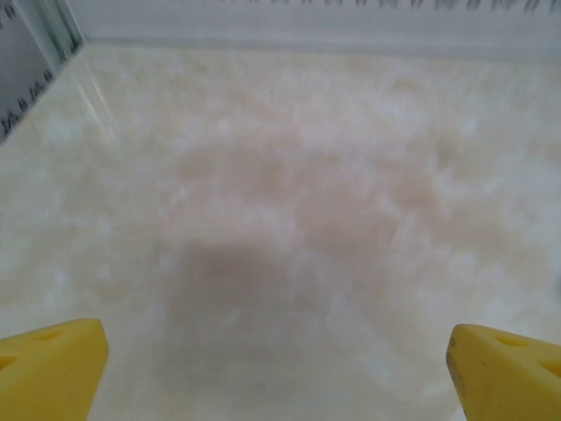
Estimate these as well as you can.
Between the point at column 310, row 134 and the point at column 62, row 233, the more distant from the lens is the point at column 310, row 134.
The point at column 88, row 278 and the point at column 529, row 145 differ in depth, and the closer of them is the point at column 88, row 278.
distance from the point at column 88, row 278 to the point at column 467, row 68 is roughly four hundred ten millimetres
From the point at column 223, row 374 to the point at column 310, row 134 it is two hundred seven millimetres.
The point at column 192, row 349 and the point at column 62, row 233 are one hundred thirty-four millimetres apart.
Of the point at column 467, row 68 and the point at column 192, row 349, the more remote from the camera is the point at column 467, row 68.
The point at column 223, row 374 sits one hundred eighty-nine millimetres from the camera.
